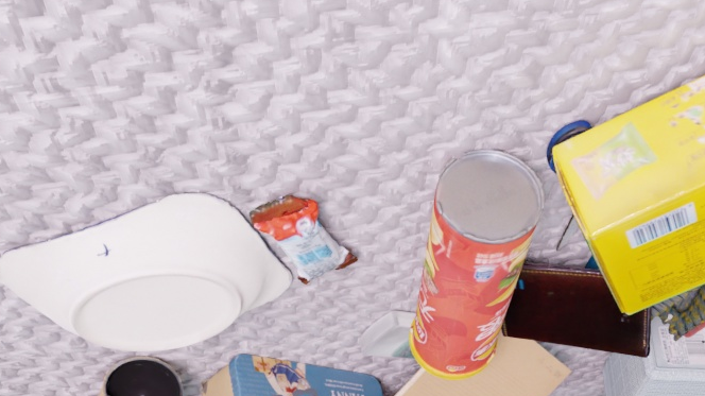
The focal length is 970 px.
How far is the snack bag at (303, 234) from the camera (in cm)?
64.7
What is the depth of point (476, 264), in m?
0.657
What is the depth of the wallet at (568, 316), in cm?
76.9
